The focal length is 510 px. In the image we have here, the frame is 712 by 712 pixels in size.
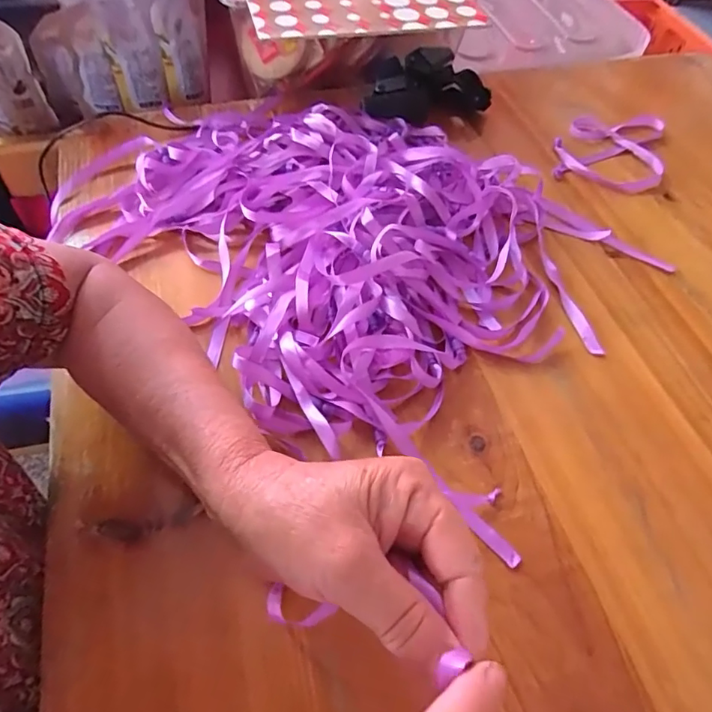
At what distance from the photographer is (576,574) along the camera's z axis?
0.998 ft

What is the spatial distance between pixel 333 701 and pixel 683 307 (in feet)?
1.31

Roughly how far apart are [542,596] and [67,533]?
0.28m

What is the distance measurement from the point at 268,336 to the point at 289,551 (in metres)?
0.20

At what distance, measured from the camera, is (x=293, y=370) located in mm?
358

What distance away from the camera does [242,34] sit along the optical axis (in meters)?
0.57

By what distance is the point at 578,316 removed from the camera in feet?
1.35

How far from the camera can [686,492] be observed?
33.4 centimetres

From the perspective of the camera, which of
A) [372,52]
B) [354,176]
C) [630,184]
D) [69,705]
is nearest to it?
[69,705]

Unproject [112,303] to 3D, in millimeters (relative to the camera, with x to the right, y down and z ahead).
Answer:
(-146, -32, 306)

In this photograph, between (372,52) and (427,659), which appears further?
(372,52)

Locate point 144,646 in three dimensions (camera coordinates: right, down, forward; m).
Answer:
(-0.115, 0.157, 0.276)

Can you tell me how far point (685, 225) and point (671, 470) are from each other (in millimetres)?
286

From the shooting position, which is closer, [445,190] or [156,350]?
[156,350]

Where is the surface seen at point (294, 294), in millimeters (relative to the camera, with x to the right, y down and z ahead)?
(-45, -46, 378)

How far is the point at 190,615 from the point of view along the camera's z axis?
28.5cm

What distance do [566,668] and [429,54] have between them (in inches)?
23.23

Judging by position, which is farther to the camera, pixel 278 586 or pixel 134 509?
pixel 134 509

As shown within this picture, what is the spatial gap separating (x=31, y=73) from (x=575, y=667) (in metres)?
0.72

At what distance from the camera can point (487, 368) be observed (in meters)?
0.39

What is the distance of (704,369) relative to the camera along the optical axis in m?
0.40

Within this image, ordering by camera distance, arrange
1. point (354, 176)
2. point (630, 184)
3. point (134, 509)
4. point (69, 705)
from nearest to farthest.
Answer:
point (69, 705) < point (134, 509) < point (354, 176) < point (630, 184)

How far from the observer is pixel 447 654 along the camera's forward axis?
0.601 feet
